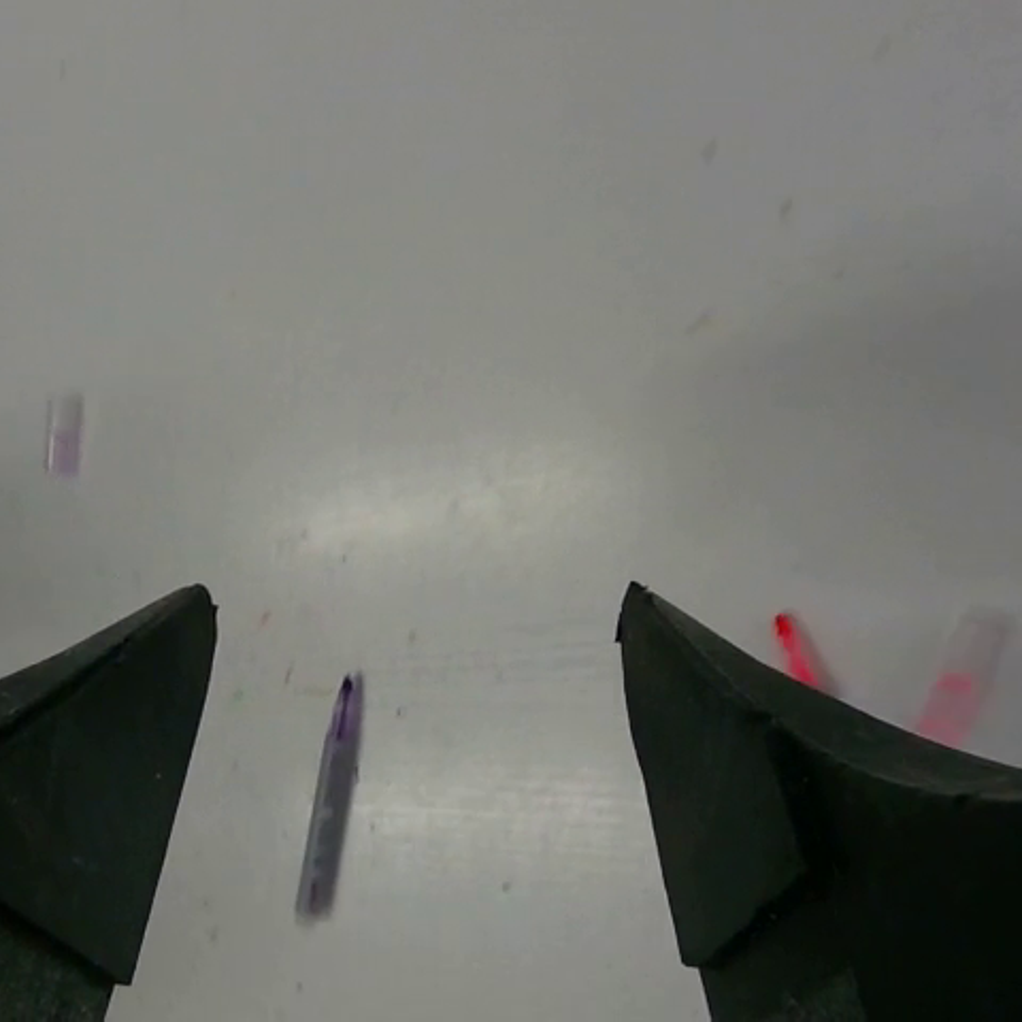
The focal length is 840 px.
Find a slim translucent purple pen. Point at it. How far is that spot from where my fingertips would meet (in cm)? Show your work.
Where the fingertips would meet: at (413, 610), depth ≈ 14.9 cm
Slim translucent purple pen: at (343, 733), depth ≈ 35.7 cm
Ahead = object depth - fingertip depth = 35.7 - 14.9 = 20.8 cm
Right of the fingertips ≈ -3.7 cm
Down from the fingertips ≈ 7.8 cm
Total distance = √(ahead² + right² + down²) = √(20.8² + (-3.7)² + 7.8²) = 22.5 cm
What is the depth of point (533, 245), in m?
0.334
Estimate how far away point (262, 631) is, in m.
0.378
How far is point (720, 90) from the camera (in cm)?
30.7
